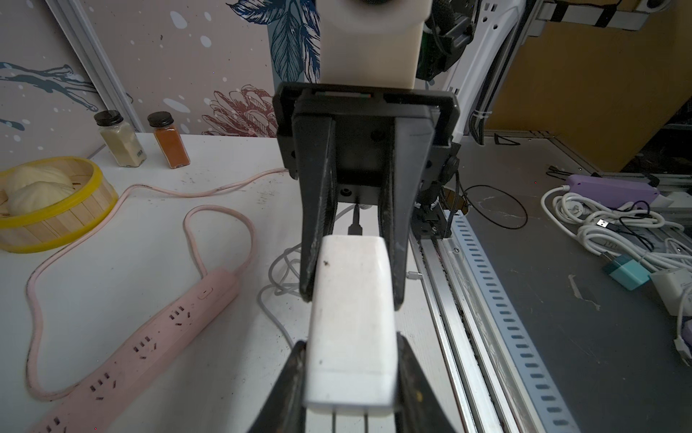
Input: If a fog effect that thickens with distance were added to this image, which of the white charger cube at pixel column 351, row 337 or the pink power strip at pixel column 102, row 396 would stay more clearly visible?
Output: The white charger cube.
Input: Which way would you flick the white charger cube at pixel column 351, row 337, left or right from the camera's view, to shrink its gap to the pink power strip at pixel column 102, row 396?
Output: Left.
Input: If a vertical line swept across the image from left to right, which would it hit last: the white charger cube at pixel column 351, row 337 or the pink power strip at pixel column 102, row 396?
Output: The white charger cube.
